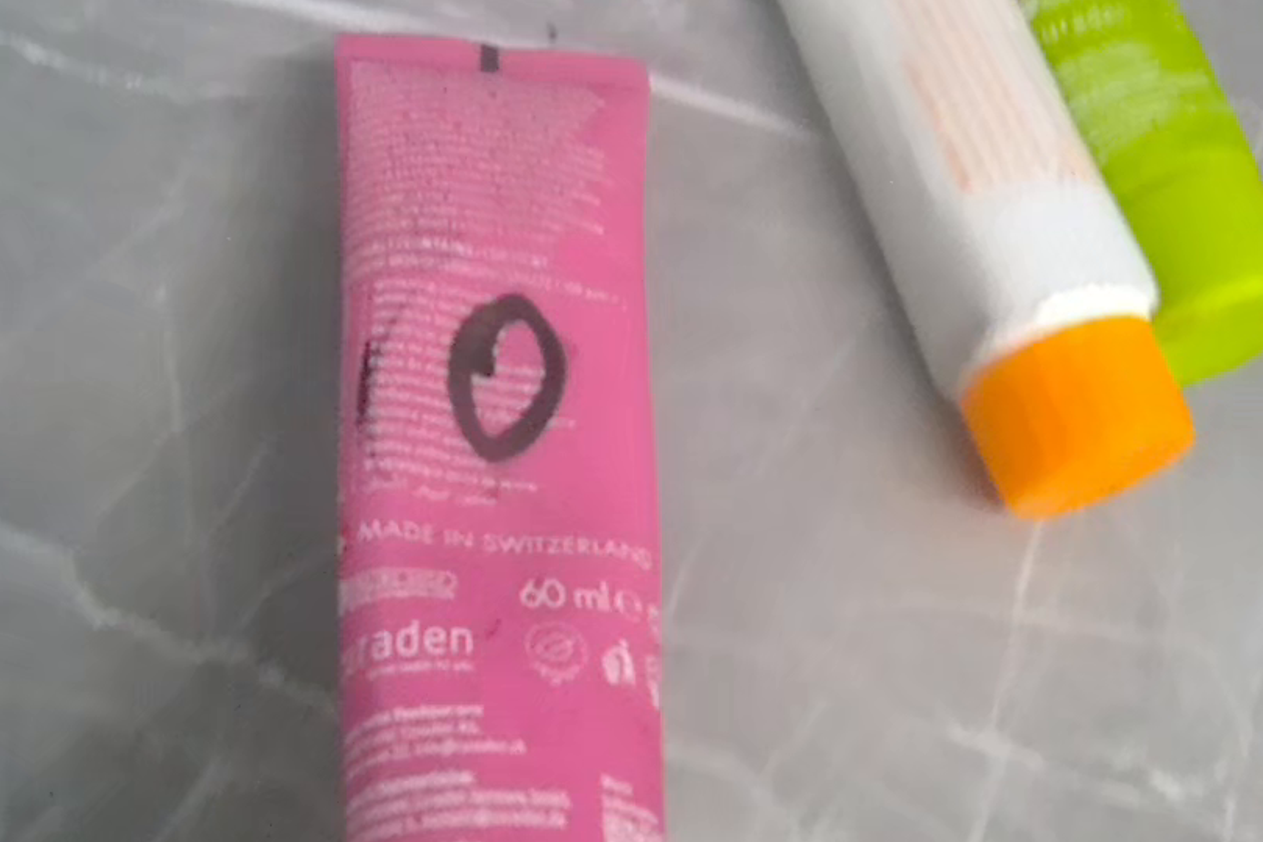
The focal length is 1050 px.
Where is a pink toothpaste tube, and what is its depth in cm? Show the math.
Location: (506, 630)
Opposite edges: (341, 714), (659, 710)
Size in the image = √((659 − 341)² + (714 − 710)²) = 318 px
Actual size ≈ 3.0 cm
Depth = focal length × actual size / size in the image = 1050 × 3.0 / 318 = 9.9 cm
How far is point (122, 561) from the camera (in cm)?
14.3
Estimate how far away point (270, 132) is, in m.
0.165
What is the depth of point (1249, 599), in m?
0.177
